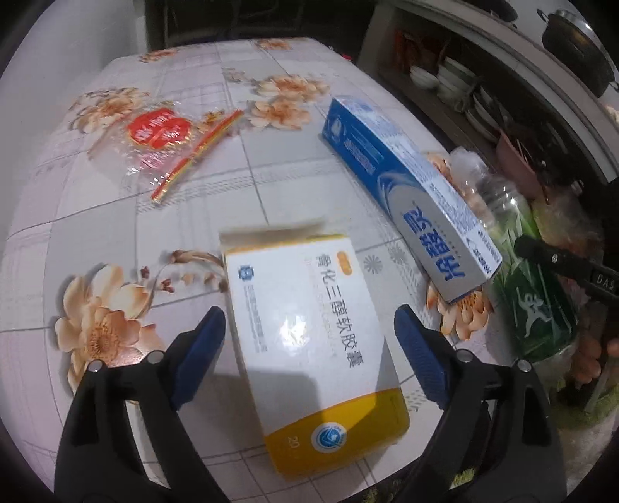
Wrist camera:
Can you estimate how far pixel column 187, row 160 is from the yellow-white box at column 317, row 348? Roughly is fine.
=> I'd say 17 cm.
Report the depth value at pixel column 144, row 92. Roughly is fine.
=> Depth: 23 cm.
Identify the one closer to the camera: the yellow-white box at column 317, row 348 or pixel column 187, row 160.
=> the yellow-white box at column 317, row 348
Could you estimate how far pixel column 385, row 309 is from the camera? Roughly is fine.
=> Its depth is about 15 cm.
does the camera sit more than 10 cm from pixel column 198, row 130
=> Yes
